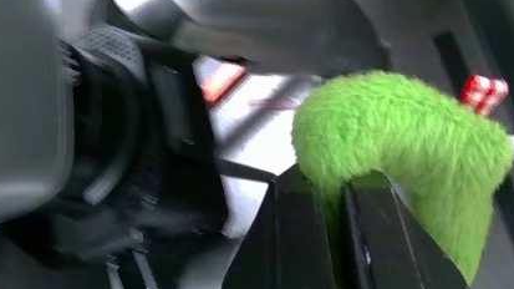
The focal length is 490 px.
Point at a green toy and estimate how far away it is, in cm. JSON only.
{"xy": [387, 122], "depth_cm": 9.2}
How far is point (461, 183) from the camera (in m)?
0.095
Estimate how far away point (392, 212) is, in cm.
7.9
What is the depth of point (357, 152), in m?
0.089
